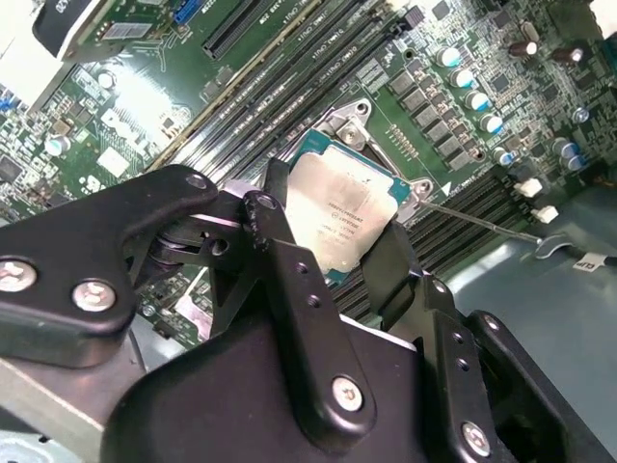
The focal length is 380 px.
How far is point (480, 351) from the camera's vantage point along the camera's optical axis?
0.108 metres

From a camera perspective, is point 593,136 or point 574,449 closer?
point 574,449

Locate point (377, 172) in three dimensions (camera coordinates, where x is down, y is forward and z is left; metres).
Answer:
(-0.021, 0.140, -0.026)

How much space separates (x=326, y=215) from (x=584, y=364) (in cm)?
12.7

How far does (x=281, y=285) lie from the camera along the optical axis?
77mm

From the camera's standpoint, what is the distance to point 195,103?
0.623ft

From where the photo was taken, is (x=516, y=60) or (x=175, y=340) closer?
(x=516, y=60)

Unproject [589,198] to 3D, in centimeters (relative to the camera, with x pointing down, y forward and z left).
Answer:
(-1.8, 21.1, -15.8)

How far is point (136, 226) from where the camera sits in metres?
0.078

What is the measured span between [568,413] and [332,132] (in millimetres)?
150

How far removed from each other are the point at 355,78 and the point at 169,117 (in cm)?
9.5

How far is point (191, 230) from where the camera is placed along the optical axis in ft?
0.330

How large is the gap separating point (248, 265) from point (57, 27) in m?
0.094

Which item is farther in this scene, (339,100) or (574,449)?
(339,100)

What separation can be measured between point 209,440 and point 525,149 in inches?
8.43

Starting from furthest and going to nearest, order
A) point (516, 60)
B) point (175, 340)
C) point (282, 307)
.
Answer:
1. point (175, 340)
2. point (516, 60)
3. point (282, 307)

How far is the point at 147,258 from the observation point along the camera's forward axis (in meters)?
0.097

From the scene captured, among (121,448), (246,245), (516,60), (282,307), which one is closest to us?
(121,448)

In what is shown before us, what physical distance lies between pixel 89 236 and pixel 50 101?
0.531 feet

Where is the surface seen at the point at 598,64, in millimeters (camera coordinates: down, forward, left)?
(-81, 185, -142)

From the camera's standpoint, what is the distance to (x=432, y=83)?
0.613 feet

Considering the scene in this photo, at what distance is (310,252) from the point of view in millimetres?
93

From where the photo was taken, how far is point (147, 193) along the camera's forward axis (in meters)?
0.089
